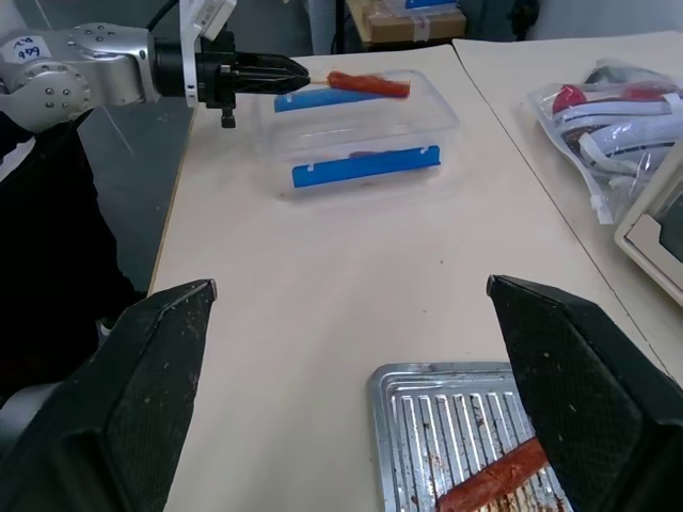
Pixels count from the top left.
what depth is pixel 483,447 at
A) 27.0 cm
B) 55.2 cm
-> A
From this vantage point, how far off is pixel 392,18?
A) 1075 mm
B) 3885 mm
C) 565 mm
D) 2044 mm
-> A
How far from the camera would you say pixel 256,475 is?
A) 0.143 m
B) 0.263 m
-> B
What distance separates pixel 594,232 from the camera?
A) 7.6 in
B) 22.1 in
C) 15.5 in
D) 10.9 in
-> C
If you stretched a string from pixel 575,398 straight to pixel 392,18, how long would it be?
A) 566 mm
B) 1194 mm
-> B
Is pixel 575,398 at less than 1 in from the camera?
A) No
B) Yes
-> A
